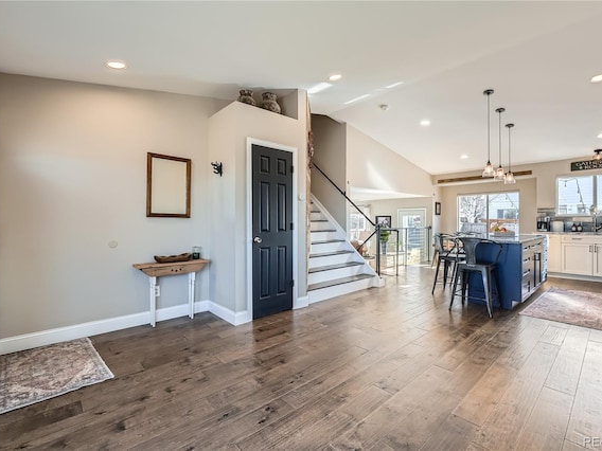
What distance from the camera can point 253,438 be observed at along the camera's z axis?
5.66ft

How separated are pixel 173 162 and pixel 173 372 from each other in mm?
2423

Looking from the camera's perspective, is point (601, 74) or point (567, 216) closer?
point (601, 74)

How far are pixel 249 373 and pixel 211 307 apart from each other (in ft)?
5.89

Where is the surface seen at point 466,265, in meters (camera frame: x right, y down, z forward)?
(2.26, 0.54, 4.03)

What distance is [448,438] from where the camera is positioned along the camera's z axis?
1669mm

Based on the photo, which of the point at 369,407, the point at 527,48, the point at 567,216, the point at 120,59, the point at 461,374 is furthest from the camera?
the point at 567,216

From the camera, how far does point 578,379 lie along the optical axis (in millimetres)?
2256

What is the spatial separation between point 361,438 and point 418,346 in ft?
4.78

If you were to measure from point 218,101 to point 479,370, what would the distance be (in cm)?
425

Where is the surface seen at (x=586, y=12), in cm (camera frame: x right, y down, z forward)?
(265, -198, 270)

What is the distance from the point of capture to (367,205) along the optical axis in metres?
11.5

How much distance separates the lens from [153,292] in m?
3.58

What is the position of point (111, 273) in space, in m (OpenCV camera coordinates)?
(-2.08, 0.53, 3.44)

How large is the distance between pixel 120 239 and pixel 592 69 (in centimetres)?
601

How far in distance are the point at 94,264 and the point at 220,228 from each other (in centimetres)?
137

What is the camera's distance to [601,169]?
19.7ft

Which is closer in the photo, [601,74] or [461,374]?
[461,374]

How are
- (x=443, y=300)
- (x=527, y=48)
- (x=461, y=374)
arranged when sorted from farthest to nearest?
(x=443, y=300)
(x=527, y=48)
(x=461, y=374)

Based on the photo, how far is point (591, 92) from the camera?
4.07 meters

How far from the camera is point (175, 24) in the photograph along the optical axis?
7.95 ft

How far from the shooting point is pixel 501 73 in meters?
3.95

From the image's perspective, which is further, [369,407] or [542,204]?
[542,204]
